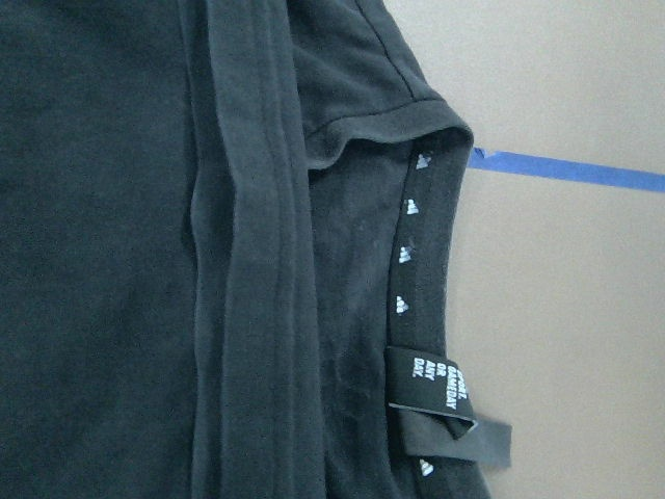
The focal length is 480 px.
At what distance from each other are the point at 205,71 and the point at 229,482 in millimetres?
139

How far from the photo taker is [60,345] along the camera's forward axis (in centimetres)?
14.5

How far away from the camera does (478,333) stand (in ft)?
0.65

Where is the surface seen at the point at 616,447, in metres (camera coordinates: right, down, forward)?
(0.123, 0.087, 0.208)

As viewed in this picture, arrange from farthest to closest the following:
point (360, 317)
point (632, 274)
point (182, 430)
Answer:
point (632, 274) > point (360, 317) > point (182, 430)

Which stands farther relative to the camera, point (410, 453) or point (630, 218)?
point (630, 218)

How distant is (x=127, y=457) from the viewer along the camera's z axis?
0.478 feet

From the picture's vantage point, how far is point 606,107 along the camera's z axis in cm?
24.6

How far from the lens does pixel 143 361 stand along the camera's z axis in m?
0.15

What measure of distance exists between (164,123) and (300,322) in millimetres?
84

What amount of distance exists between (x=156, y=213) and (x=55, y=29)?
7.2 cm

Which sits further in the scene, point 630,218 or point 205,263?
point 630,218

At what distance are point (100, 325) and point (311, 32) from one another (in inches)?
5.35

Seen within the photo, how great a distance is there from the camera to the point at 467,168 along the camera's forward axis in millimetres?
213

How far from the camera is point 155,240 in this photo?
6.28 inches

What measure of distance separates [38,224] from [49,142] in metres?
0.03

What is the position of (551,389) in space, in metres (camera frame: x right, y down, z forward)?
(0.092, 0.060, 0.204)

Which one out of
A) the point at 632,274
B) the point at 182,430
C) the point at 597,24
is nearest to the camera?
the point at 182,430

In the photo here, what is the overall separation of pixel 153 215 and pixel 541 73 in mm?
195

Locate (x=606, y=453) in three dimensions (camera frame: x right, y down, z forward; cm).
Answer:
(11.7, 8.9, 20.6)

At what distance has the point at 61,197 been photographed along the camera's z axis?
153 mm

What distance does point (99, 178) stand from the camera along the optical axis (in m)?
0.16

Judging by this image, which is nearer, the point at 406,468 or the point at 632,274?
the point at 406,468
